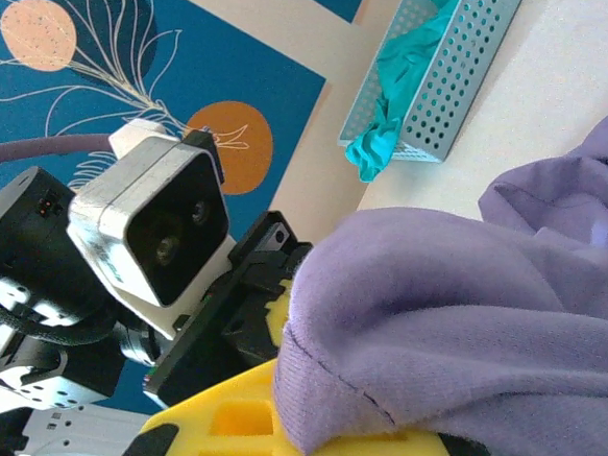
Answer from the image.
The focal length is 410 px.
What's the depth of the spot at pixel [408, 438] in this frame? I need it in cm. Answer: 6.0 centimeters
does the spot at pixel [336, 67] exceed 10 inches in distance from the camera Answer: yes
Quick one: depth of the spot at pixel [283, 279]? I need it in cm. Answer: 15.9 centimeters
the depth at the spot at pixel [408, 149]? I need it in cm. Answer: 54.2 centimeters
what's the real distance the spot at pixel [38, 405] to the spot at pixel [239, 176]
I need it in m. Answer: 0.512 meters
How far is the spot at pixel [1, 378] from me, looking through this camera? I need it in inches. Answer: 10.0 inches
